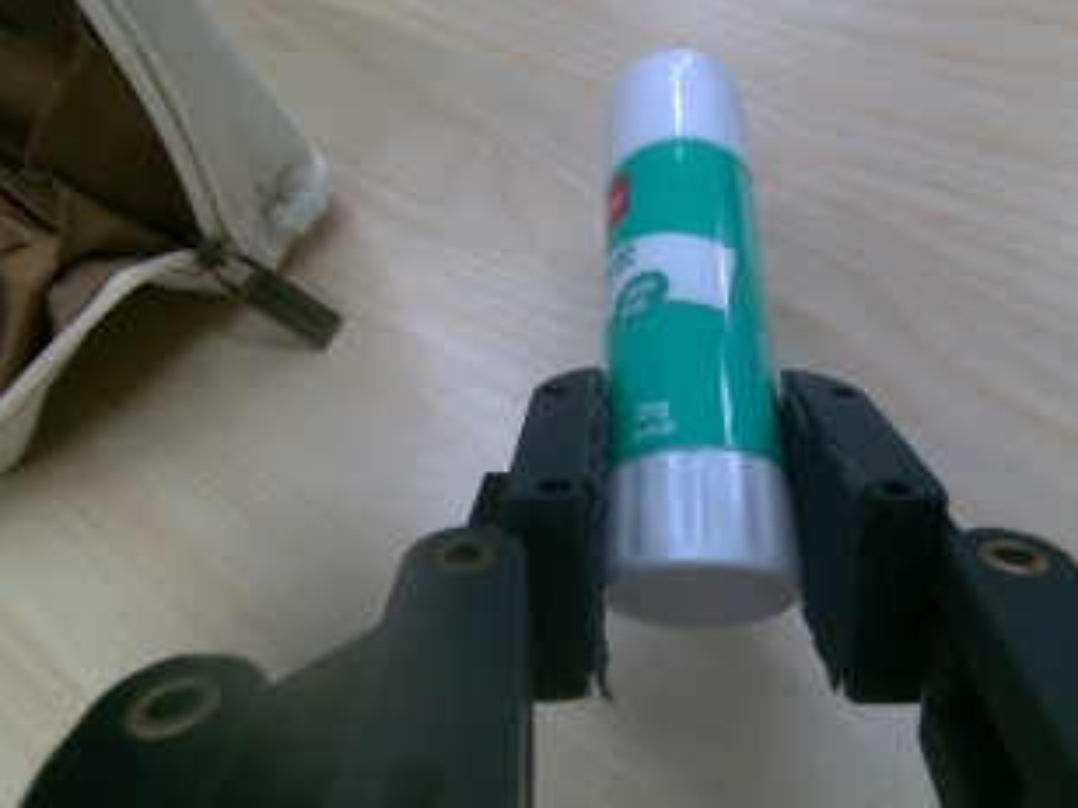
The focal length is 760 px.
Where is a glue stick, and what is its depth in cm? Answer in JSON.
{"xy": [701, 533], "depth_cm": 8.3}
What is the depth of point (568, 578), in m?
0.074
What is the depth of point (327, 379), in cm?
17.0
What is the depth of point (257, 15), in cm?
24.4
